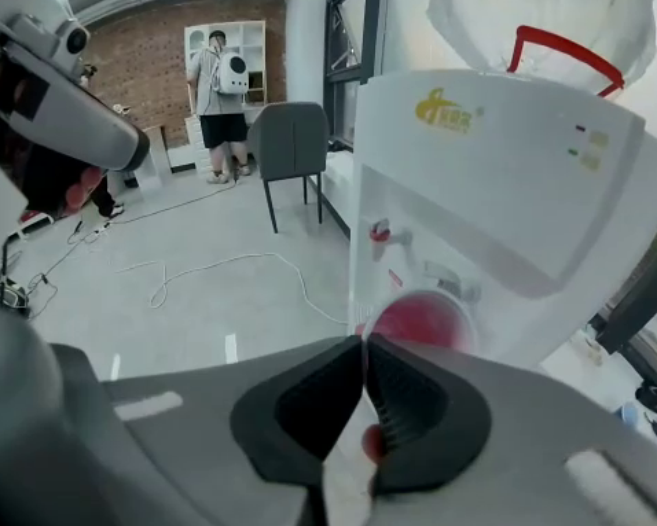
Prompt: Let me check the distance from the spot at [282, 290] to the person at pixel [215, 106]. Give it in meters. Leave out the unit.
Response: 2.095

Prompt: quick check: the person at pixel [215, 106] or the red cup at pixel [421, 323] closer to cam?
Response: red cup

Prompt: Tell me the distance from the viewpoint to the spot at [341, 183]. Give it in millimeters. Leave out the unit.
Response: 1219

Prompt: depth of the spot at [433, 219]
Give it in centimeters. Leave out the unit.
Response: 19.5

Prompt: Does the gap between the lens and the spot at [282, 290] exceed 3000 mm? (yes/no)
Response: No

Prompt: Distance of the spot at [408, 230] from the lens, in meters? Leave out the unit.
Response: 0.242

